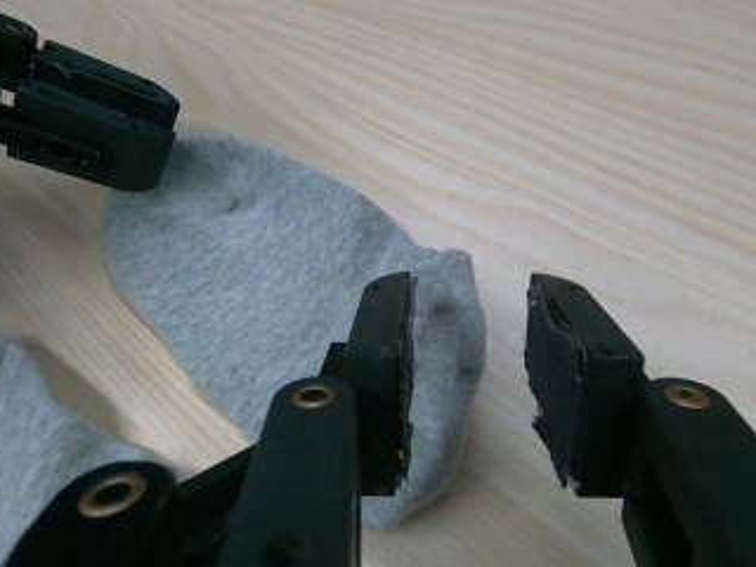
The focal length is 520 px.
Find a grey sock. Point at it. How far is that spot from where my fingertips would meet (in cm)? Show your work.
Where the fingertips would meet: pixel (467, 313), depth ≈ 11.2 cm
Grey sock: pixel (249, 249), depth ≈ 17.5 cm
Forward = object depth - fingertip depth = 17.5 - 11.2 = 6.3 cm
Right of the fingertips ≈ -6.9 cm
Down from the fingertips ≈ -1.8 cm
Distance = √(forward² + right² + down²) = √(6.3² + (-6.9)² + (-1.8)²) = 9.5 cm
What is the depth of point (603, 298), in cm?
15.6
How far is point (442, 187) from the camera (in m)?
0.185
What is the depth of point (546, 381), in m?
0.082
